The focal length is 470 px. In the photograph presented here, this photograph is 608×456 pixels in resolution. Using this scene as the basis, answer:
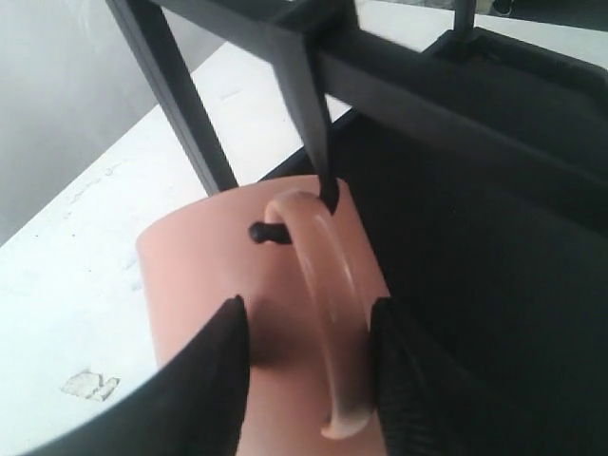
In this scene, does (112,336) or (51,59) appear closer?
(112,336)

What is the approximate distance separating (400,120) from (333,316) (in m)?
0.05

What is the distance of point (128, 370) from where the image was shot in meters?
0.41

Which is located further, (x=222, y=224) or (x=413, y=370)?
(x=222, y=224)

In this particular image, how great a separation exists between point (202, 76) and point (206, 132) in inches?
22.73

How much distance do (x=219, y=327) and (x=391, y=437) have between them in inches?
1.65

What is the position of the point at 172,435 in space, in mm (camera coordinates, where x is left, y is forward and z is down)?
(18, 64, 31)

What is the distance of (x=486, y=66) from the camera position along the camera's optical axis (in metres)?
0.33

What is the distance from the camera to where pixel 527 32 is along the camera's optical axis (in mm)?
620

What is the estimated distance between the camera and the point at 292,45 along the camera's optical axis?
79 mm

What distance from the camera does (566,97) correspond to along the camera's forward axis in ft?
0.98

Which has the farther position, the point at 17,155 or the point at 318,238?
the point at 17,155

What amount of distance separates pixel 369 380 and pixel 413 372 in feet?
0.10

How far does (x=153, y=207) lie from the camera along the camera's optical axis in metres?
0.54

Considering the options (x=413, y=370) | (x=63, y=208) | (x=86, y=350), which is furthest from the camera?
(x=63, y=208)

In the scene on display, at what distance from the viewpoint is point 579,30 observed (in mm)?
601

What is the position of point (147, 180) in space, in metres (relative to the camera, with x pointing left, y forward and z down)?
(0.188, 0.570, -0.032)

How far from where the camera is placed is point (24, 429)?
392 mm

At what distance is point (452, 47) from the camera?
13.14 inches

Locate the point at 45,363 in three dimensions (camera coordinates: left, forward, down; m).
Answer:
(0.234, 0.430, 0.142)

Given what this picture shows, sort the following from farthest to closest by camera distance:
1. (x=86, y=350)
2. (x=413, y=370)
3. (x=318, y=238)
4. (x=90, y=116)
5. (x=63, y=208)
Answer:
(x=90, y=116), (x=63, y=208), (x=86, y=350), (x=318, y=238), (x=413, y=370)

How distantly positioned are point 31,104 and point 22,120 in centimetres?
2.3

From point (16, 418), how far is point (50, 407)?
3.0cm
